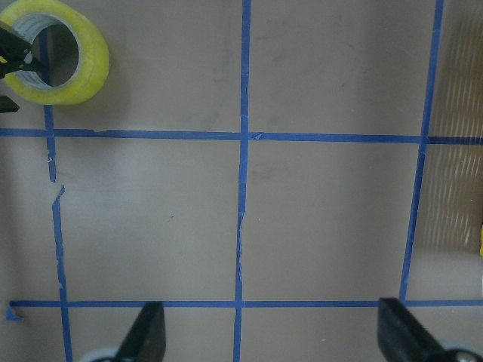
In its own frame, the gripper should go toward the yellow tape roll seen at (x=29, y=16) by 244 mm left and 215 mm up.
The approach depth from the fingertips to the yellow tape roll seen at (x=29, y=16) is about 235 mm.
